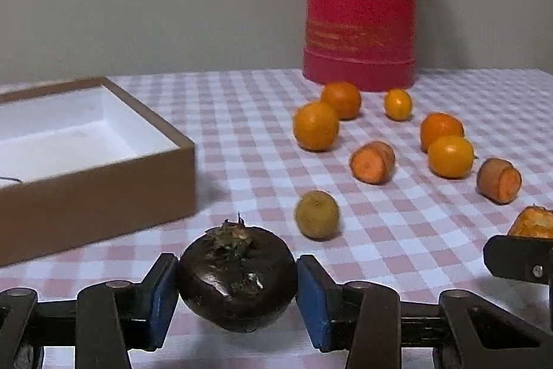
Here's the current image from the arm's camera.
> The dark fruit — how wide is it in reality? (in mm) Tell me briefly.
37 mm, roughly.
